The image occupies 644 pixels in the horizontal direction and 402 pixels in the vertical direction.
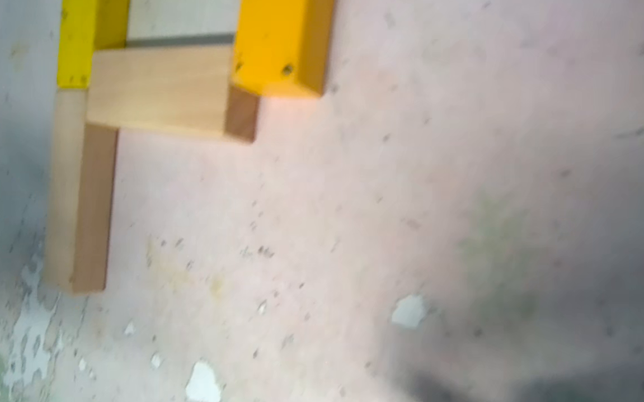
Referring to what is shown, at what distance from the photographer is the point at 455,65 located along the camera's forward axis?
0.110 meters

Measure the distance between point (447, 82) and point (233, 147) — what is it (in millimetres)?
90

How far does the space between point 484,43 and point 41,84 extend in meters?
0.263

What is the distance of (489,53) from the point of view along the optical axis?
0.105m

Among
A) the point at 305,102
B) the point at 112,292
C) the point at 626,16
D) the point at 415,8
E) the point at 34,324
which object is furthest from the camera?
the point at 34,324

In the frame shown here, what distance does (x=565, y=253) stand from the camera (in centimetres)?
8.8

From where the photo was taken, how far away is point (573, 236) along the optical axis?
0.088 meters

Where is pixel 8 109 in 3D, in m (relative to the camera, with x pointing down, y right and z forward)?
(-0.053, -0.199, 0.288)

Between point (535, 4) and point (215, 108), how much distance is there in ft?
0.352

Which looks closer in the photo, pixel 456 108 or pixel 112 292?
pixel 456 108

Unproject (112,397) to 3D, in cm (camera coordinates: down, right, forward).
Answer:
(9.5, -10.5, 20.4)

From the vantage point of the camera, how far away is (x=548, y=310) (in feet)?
0.293

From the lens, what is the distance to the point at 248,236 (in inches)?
6.09

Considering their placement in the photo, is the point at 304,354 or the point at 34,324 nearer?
the point at 304,354

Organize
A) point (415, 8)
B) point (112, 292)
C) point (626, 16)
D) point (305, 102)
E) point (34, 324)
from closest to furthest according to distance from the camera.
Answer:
point (626, 16) < point (415, 8) < point (305, 102) < point (112, 292) < point (34, 324)

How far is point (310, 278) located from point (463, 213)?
0.059 metres

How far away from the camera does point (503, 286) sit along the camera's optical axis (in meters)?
0.097

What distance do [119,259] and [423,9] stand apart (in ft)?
0.588

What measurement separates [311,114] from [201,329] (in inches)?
3.82

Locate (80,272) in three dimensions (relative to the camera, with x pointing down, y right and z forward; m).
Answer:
(0.034, -0.115, 0.203)

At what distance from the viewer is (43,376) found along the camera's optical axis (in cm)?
24.6

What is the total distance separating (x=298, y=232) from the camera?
0.140 metres

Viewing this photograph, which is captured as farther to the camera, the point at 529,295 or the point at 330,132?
the point at 330,132
